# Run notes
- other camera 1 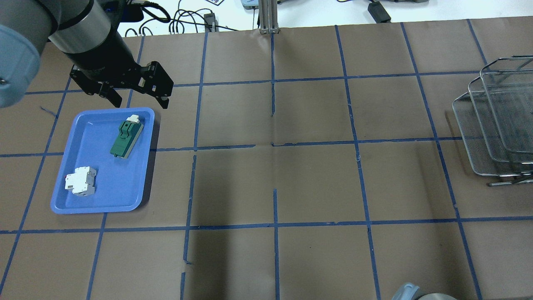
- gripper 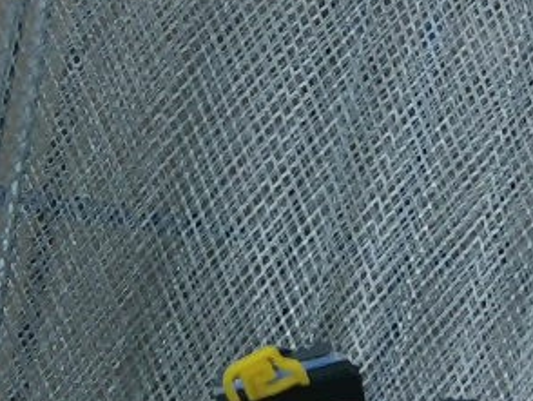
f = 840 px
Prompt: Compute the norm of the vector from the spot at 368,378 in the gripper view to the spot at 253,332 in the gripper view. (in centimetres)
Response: 5.5

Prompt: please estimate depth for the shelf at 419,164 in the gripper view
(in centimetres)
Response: 37.2

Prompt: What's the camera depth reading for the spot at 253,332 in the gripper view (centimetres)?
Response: 36.7

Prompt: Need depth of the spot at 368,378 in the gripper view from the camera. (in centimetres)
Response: 37.3

